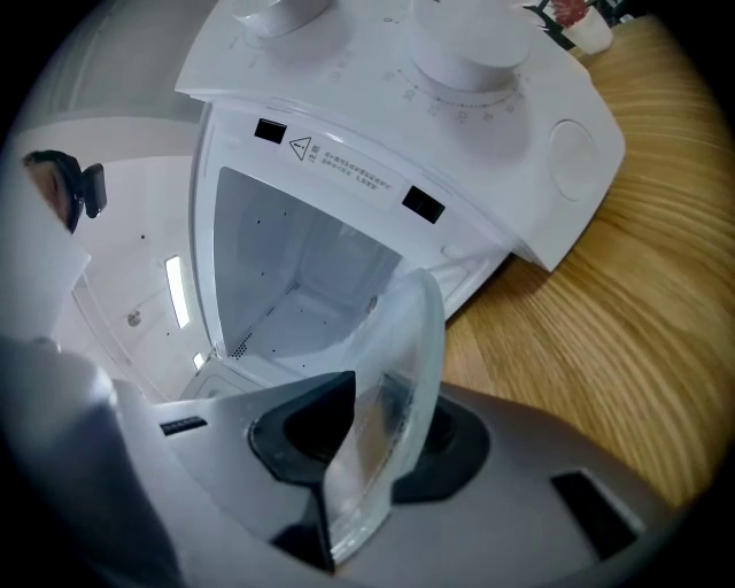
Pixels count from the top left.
The spot at 372,249: more than 100 mm from the lens or not? Answer in JSON. -> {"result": true}
For this image, is the spot at 502,354 less than 200 mm away from the camera? Answer in JSON. -> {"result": true}
depth of the spot at 218,309
[mm] Answer in JSON. -> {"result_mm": 161}
Is the spot at 348,299 or the spot at 410,209 the nearer one? Answer in JSON. -> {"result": "spot at 410,209"}
